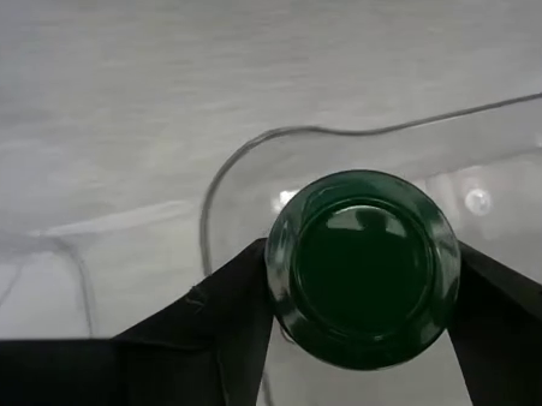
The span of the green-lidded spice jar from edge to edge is 0.043 meters.
